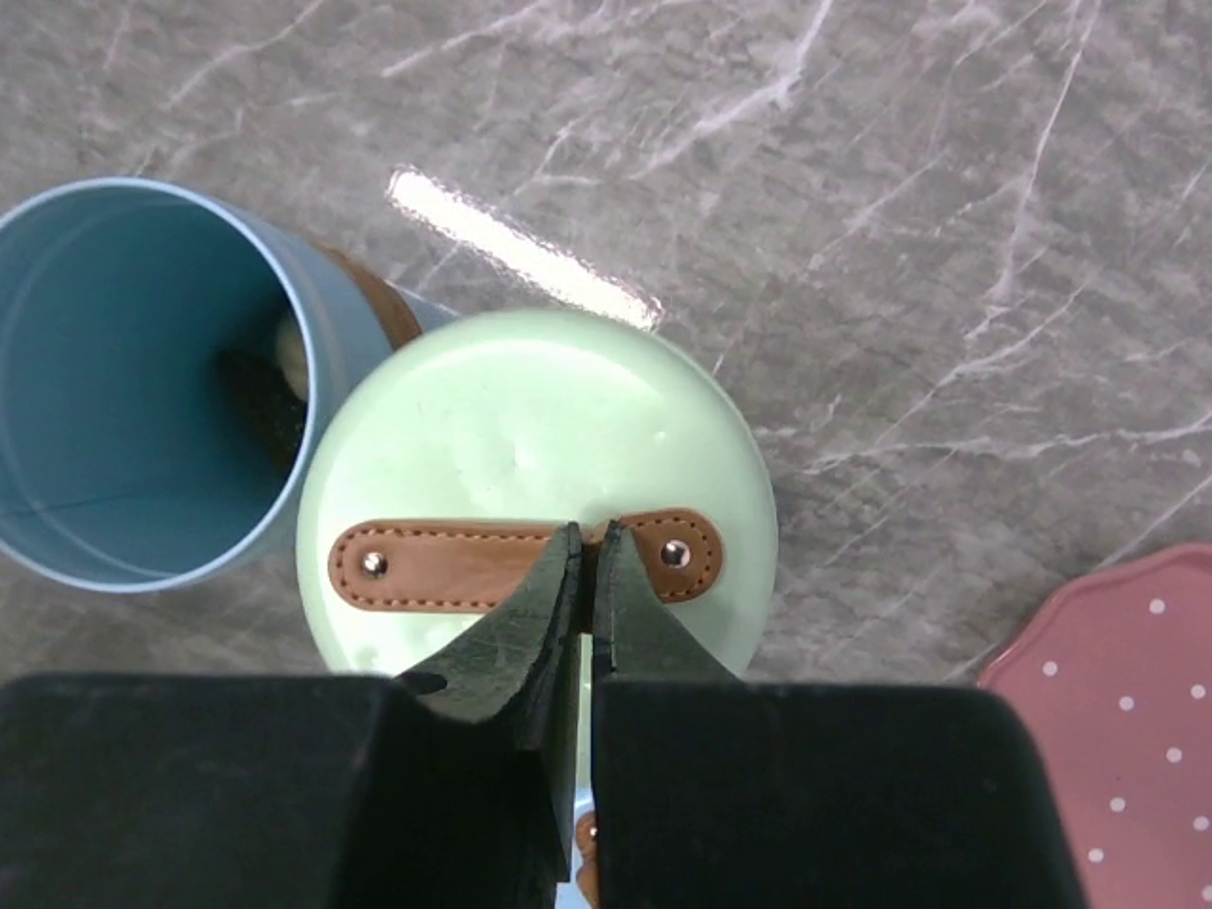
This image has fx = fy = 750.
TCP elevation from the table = 185 mm
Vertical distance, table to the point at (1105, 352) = 0 mm
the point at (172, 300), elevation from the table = 92 mm
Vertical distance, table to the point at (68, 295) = 129 mm
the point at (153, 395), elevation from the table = 84 mm
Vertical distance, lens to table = 333 mm
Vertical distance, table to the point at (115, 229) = 135 mm
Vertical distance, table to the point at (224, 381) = 43 mm
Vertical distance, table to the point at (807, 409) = 0 mm
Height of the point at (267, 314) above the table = 35 mm
